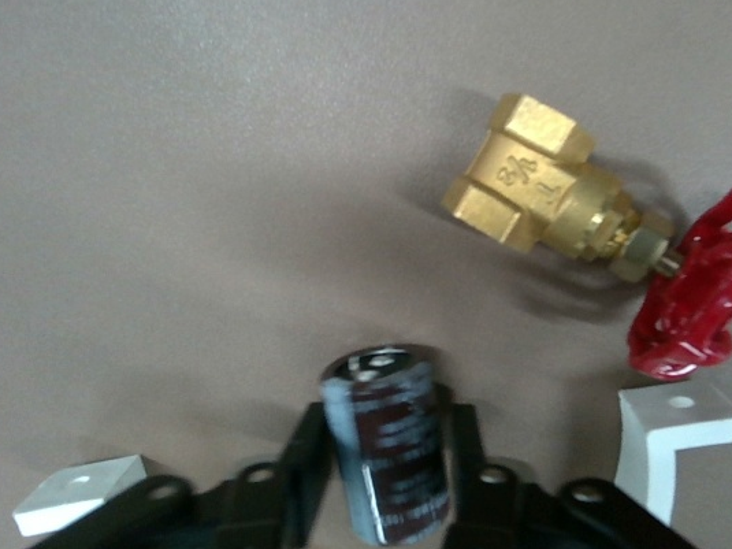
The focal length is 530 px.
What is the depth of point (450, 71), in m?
0.145
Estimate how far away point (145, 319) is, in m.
0.159
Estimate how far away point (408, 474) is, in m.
0.136
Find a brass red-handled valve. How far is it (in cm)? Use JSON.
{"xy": [623, 255], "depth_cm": 12.7}
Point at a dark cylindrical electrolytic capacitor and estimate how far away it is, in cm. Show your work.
Position in the image: (386, 460)
Edges: (372, 348), (419, 538)
Size in pixels = sqrt((419 - 372)^2 + (538 - 348)^2) = 196 px
Physical size ≈ 5.2 cm
Distance = focal length * physical size / size in pixels = 530 * 5.2 / 196 = 14.1 cm
